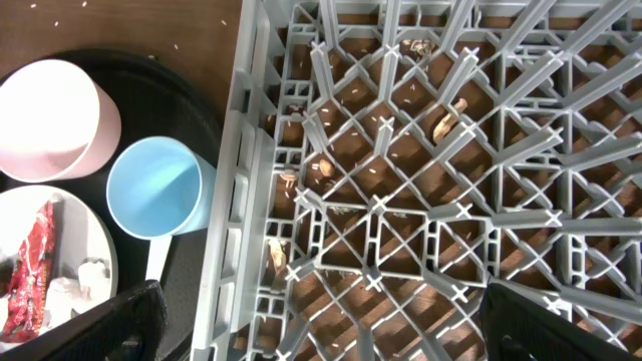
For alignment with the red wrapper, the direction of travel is left.
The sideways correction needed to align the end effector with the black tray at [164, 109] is 16 cm to the left.
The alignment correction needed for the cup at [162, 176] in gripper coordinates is 14 cm to the left and 5 cm down.
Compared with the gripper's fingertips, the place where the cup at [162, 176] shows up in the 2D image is higher.
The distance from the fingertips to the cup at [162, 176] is 24 cm.
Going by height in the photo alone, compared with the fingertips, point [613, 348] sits lower.
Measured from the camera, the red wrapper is 32 cm away.
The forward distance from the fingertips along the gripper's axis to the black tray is 27 cm.
